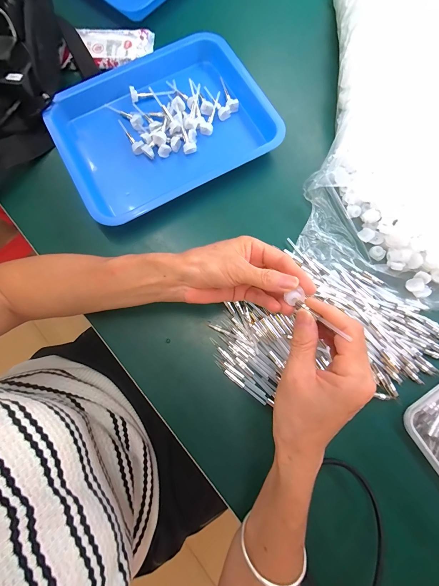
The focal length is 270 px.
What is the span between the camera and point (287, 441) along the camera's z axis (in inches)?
8.13

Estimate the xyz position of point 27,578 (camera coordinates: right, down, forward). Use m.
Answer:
(-0.138, 0.204, 0.193)

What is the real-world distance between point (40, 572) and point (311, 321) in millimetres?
279

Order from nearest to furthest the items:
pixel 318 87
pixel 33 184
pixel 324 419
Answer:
pixel 324 419
pixel 33 184
pixel 318 87

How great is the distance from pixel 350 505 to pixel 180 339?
0.280 meters

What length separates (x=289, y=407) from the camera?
0.680 ft

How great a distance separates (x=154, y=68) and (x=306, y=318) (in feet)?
1.417

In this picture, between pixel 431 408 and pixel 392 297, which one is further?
pixel 392 297

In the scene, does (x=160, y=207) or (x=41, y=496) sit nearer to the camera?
(x=41, y=496)

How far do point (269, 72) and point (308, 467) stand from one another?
57.4 centimetres

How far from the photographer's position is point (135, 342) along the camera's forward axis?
1.078 ft

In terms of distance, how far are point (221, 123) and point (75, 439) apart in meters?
0.445

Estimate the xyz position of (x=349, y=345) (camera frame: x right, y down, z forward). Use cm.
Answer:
(9.7, 3.9, 19.9)

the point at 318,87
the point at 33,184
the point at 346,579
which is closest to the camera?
the point at 346,579

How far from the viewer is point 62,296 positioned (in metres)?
0.282

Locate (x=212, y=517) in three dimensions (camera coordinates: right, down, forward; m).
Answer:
(-0.012, 0.356, 0.426)

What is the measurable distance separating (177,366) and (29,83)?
44.7 cm

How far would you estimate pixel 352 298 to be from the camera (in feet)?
1.069

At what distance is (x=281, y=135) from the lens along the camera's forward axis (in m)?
0.360

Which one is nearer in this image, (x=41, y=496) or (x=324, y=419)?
(x=324, y=419)

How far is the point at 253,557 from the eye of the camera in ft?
0.772

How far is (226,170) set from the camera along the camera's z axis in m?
0.357

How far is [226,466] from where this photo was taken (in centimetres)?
30.1
